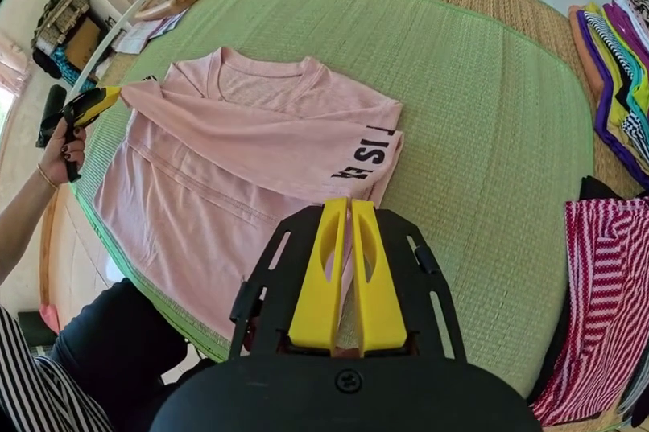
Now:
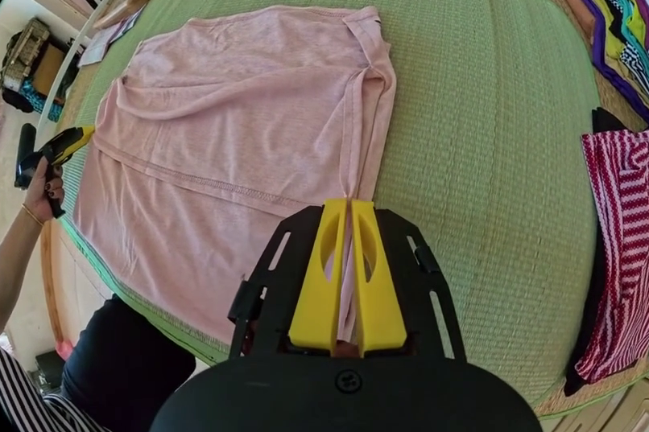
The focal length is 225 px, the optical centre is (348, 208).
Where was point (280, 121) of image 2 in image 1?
[300, 161]
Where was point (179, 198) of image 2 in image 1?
[204, 209]
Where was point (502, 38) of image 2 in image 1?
[507, 104]
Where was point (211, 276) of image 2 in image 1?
[222, 280]
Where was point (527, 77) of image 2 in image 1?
[522, 144]
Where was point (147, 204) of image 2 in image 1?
[172, 207]
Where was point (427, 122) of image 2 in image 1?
[423, 180]
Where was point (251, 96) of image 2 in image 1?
[278, 132]
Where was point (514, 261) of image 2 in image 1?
[480, 307]
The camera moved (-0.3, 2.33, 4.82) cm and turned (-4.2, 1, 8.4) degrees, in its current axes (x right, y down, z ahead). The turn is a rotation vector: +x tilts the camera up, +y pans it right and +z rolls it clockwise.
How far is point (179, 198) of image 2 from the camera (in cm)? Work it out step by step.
Same point in image 1: (204, 209)
Lens distortion: too large to triangulate
Estimated depth ≈ 23.1 cm
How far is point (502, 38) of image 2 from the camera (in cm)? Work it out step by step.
Same point in image 1: (507, 104)
Lens distortion: too large to triangulate
Estimated depth ≈ 21.2 cm
